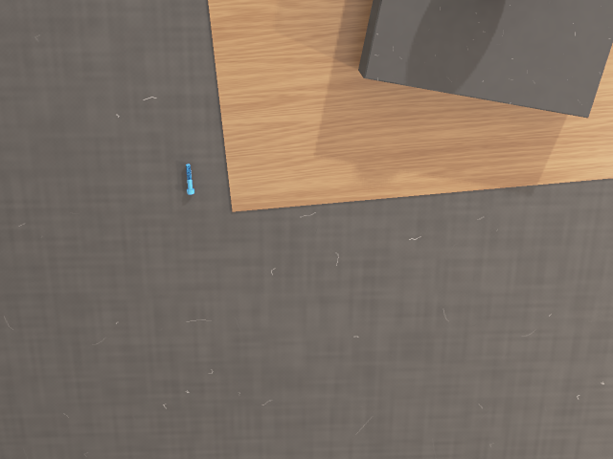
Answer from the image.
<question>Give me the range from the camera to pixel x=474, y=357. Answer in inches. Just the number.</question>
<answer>22</answer>
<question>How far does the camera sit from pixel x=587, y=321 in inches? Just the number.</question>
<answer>22</answer>
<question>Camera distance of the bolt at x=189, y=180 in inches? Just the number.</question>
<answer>19</answer>
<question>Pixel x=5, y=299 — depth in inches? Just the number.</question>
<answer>20</answer>
